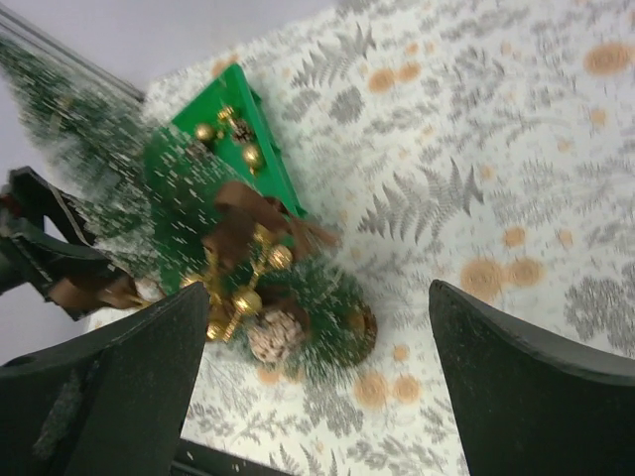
1. What 3D move in camera directions (left/right, up/down, forward/back) takes the pinecone at pixel x=276, y=336 to the position of the ribbed gold ball at pixel x=252, y=156? Use cm. Count right and down and forward as positive.
(-7.7, -19.2, 35.1)
2. Is the pinecone narrow enough for the fingers, given they open to 2 cm?
no
